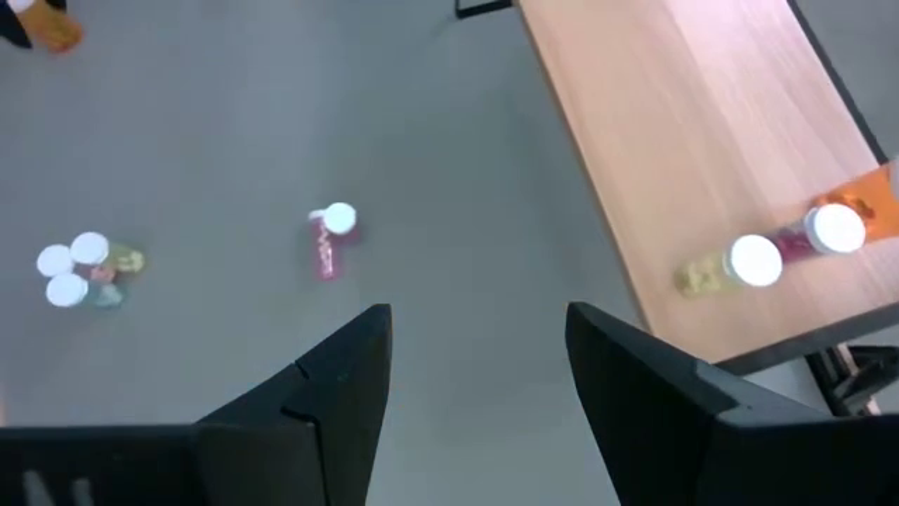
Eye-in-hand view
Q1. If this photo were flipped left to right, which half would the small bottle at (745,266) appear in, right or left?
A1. left

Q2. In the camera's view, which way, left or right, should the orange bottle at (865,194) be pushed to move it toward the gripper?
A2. left

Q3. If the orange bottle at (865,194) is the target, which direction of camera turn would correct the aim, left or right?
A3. right

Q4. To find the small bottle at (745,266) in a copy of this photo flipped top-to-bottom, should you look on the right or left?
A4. right

